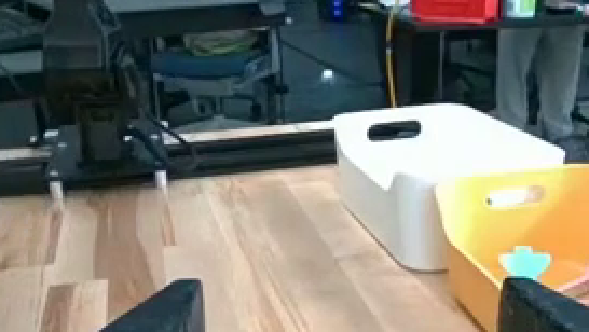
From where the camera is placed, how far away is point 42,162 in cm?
75.9

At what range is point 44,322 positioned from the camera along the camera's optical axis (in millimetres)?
478

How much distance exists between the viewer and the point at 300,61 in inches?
153.11

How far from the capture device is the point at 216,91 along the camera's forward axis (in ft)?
11.85

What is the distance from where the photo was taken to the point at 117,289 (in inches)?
20.49

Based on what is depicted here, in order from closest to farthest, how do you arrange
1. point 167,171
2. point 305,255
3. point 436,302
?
point 436,302 → point 305,255 → point 167,171

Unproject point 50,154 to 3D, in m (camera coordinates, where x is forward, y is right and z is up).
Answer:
(0.766, -0.268, 0.013)

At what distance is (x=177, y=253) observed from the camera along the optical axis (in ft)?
1.90

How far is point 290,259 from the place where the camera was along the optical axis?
559 mm

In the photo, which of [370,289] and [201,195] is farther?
[201,195]

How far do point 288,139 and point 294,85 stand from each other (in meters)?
3.12

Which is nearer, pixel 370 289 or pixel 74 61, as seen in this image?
pixel 370 289

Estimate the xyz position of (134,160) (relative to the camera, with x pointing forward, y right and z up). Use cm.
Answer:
(74.7, -17.1, 0.5)

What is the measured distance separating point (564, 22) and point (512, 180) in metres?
2.11

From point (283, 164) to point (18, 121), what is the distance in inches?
25.87

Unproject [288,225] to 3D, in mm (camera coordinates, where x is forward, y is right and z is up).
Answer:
(627, -6, -54)

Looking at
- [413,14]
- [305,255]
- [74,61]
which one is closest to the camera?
[305,255]

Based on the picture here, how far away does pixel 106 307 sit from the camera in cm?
49.6

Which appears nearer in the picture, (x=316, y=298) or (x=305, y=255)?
(x=316, y=298)

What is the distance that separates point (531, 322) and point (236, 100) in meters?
3.78

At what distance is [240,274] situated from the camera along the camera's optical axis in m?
0.54

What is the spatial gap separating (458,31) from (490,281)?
221.2cm

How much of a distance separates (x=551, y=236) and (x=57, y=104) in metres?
0.49
